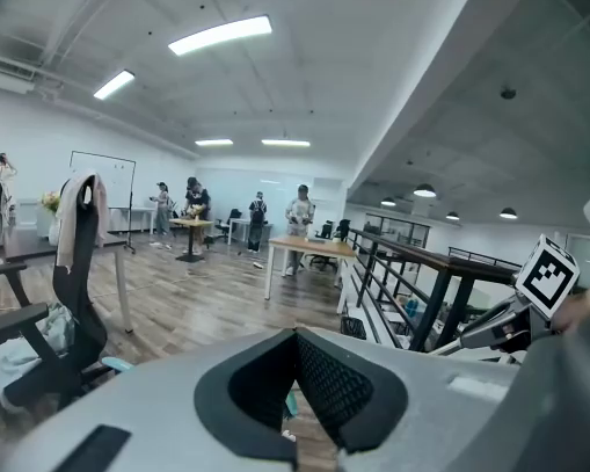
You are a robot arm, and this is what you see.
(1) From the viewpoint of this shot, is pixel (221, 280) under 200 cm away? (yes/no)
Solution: No.
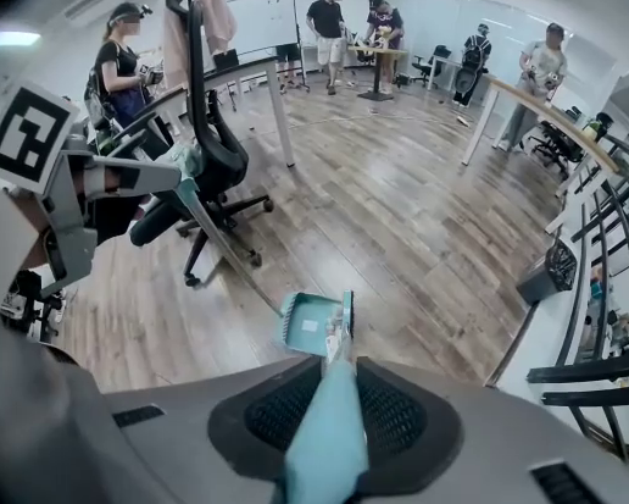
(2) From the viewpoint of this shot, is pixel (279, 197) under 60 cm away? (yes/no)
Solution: No.
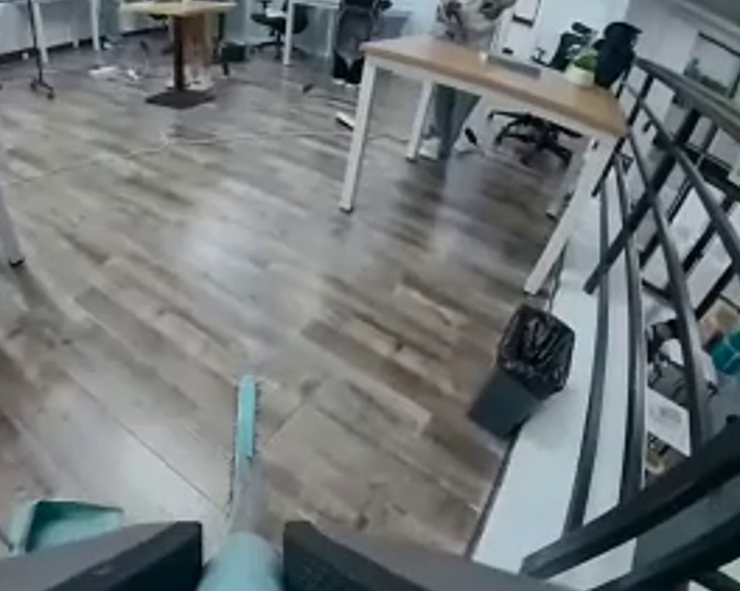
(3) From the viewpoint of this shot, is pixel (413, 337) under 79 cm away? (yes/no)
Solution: No.
